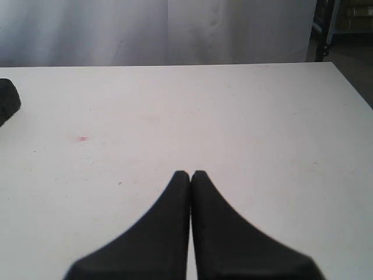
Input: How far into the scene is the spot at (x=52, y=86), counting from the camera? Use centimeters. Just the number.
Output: 61.7
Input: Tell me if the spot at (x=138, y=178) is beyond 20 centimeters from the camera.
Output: yep
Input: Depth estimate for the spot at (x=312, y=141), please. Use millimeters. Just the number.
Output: 429
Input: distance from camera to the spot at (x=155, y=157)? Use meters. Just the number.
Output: 0.414
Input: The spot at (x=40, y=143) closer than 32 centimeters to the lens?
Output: nope
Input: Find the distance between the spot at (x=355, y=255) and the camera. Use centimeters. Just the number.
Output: 28.1
